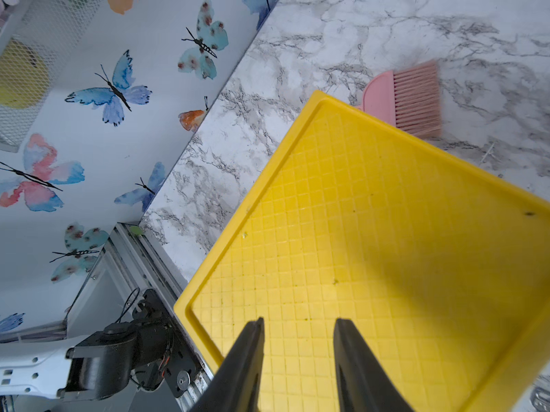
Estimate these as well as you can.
Where along the depth axis is the point at (x=454, y=336), counting from the camera? Round it. approximately 11 centimetres
Could you estimate how far the point at (x=268, y=27) is from the camera? Round it. approximately 52 centimetres
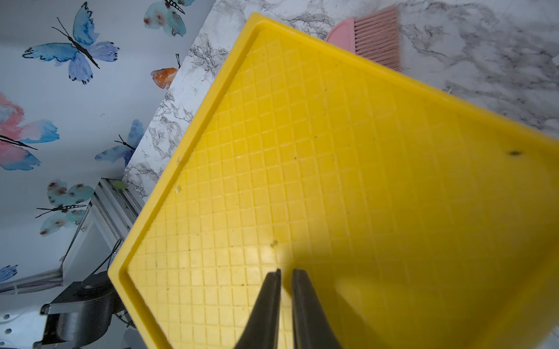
Where along the depth axis is the point at (x=296, y=100), counting from the camera? Round it. approximately 11 centimetres
Could you estimate how far the point at (x=383, y=294) is from the camera? Round it. approximately 9 centimetres
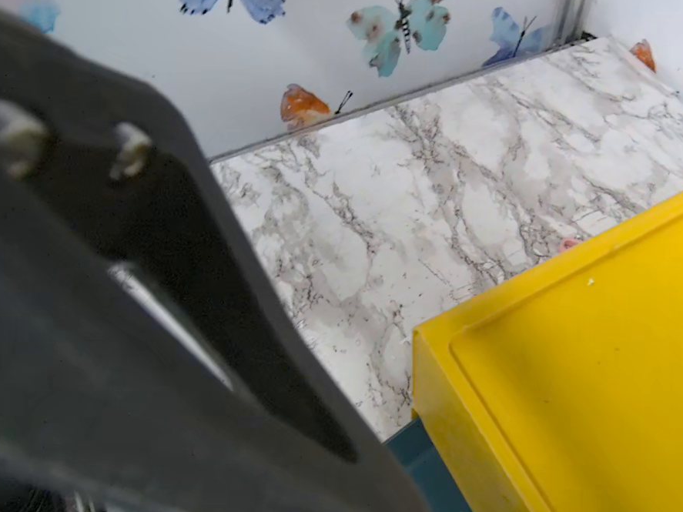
Where along the depth axis is the point at (x=547, y=115), counting from the camera? Round it. approximately 62 centimetres
Could you estimate how far the point at (x=289, y=225) is from the camera? Round it. approximately 54 centimetres
